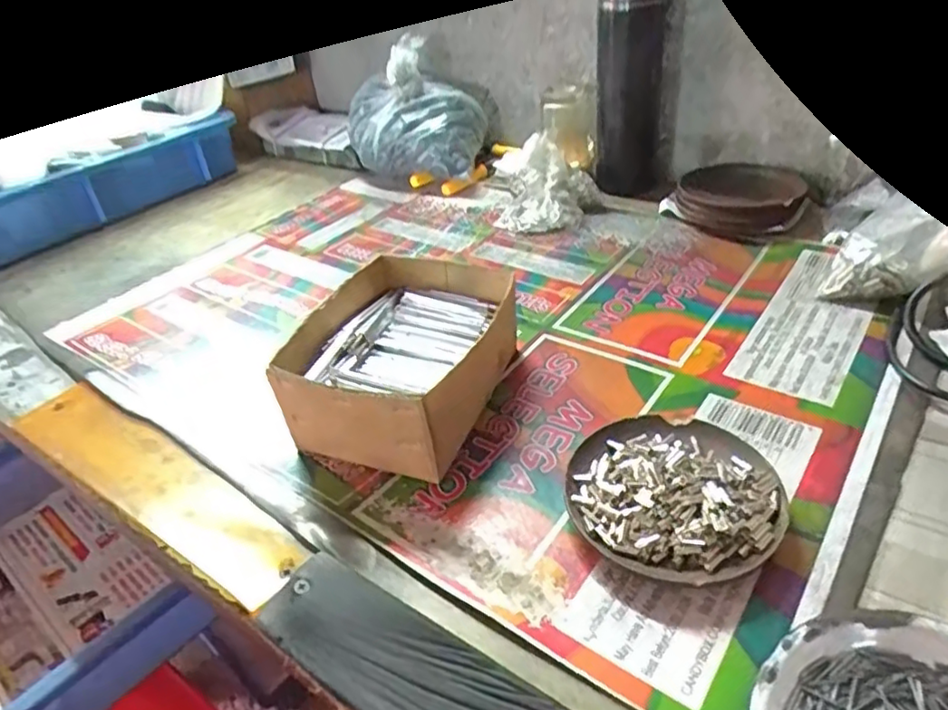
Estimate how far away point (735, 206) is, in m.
0.61
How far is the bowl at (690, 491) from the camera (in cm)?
35.8
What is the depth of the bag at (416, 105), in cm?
77.0
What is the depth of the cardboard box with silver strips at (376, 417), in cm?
43.9
